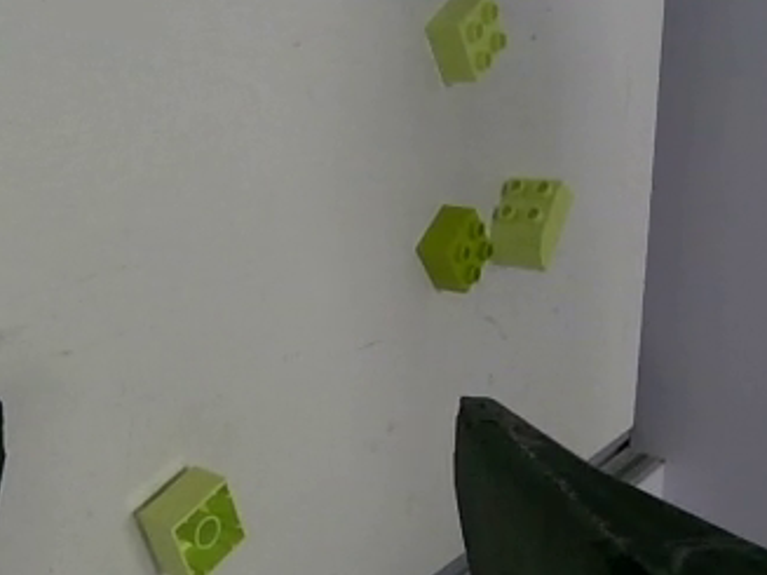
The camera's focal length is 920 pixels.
What's the actual width across the green brick @ x=188, y=524 (inches)? Reply in plain English. -> I'd put it at 1.4 inches.
Where along the depth axis is the green brick @ x=188, y=524, counting from the camera (inches)? Reply in plain English. -> Close to 13.9 inches.
